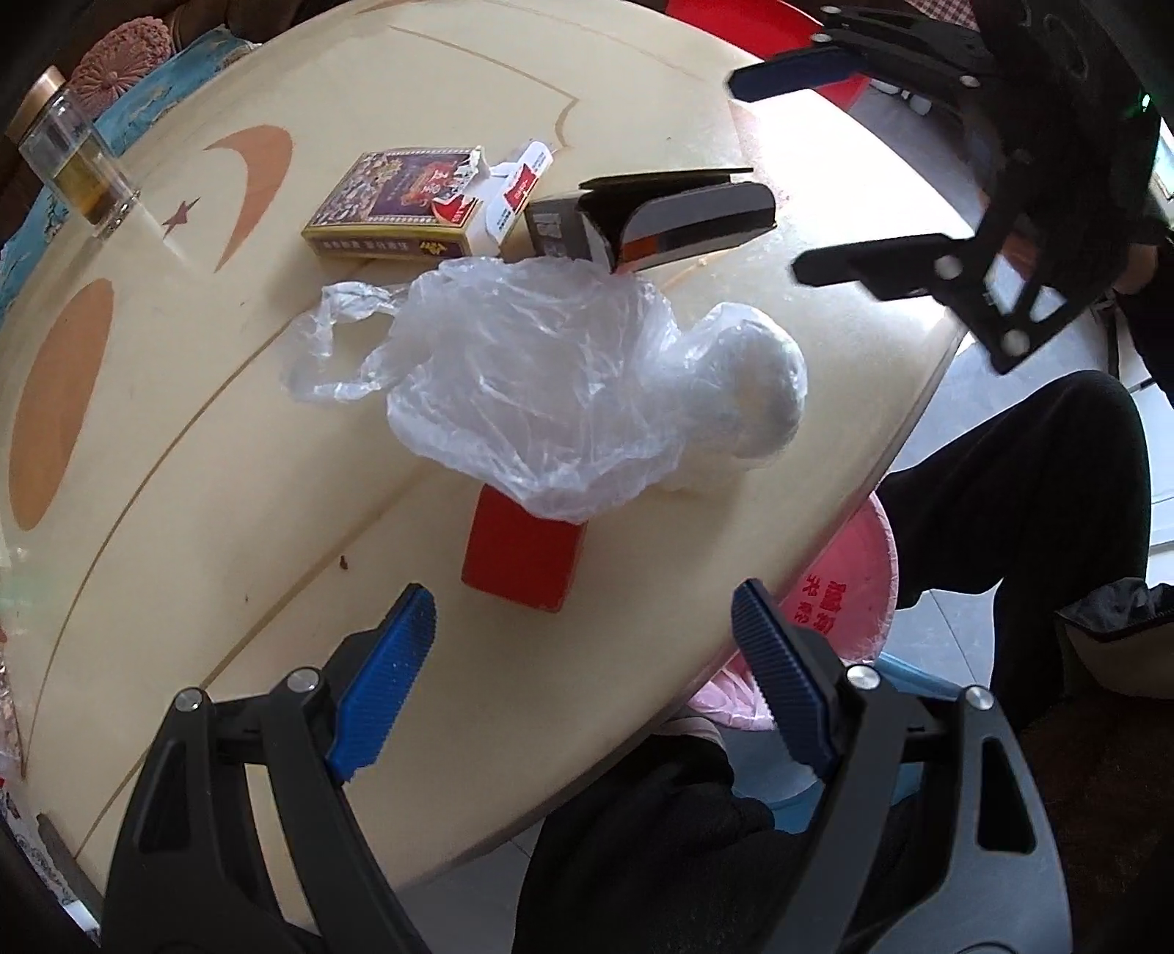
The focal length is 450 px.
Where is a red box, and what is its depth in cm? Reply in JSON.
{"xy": [525, 557], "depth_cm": 11.8}
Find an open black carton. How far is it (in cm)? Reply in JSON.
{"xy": [660, 213], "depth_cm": 9.3}
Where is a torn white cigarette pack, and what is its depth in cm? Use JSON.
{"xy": [513, 191], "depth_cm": 15.2}
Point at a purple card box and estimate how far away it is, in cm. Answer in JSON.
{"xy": [396, 201], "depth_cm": 15.5}
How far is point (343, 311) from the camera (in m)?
0.114
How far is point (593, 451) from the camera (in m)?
0.103
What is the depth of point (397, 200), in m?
0.155
